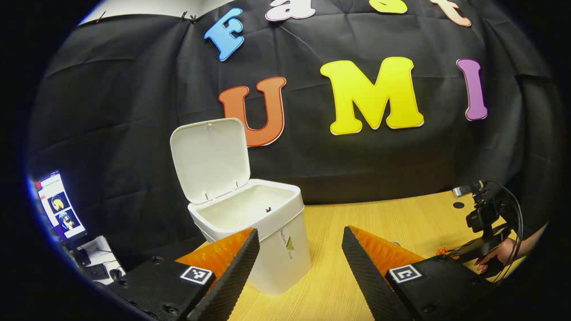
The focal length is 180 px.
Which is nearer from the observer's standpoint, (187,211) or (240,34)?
(240,34)

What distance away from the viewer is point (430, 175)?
1.804 feet

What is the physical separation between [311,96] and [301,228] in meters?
0.504

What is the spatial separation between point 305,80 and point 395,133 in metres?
0.398

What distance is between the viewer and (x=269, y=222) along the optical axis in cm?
29.8

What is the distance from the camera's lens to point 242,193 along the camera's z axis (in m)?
0.458

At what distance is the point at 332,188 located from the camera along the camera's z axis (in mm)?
705

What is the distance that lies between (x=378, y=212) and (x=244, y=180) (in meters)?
0.506

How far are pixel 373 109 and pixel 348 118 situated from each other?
0.100 meters

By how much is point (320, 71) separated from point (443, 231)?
76.4cm

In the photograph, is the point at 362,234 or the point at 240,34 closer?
the point at 362,234

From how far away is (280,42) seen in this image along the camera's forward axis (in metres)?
0.606

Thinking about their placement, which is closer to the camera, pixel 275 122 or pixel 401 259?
pixel 401 259

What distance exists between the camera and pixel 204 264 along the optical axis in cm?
8.5

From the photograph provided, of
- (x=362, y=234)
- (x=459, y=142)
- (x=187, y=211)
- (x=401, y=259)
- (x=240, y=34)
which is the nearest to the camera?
(x=401, y=259)

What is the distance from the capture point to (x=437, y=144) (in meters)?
0.500

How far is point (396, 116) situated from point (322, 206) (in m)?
0.515

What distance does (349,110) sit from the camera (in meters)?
0.587

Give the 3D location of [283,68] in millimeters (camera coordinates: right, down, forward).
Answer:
(-17, -412, 630)

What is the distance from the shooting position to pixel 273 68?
2.116ft

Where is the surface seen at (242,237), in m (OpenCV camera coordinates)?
(-0.035, 0.068, 0.128)

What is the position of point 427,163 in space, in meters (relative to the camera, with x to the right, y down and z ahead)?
(0.541, 0.016, 0.538)

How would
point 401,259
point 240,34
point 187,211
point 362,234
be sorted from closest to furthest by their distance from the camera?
point 401,259 → point 362,234 → point 240,34 → point 187,211
